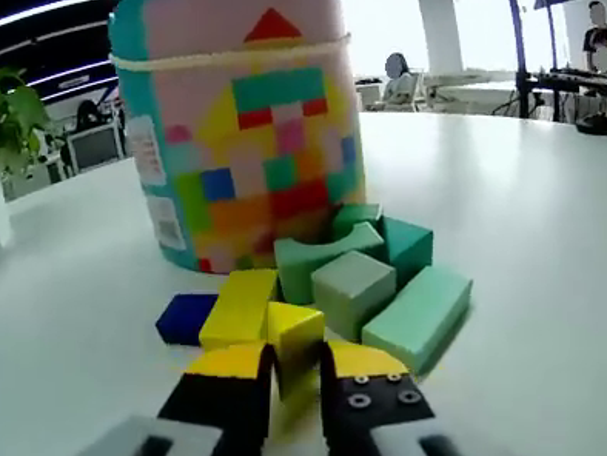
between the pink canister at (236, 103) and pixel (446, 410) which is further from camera The pink canister at (236, 103) is further.
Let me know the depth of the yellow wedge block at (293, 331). The camera is 11.0 centimeters from the yellow wedge block at (293, 331).
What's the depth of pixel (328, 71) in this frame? Maybe 19.1 centimeters.
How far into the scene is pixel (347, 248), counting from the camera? About 17.4 centimeters.
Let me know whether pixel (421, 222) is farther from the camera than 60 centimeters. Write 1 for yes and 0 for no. 0
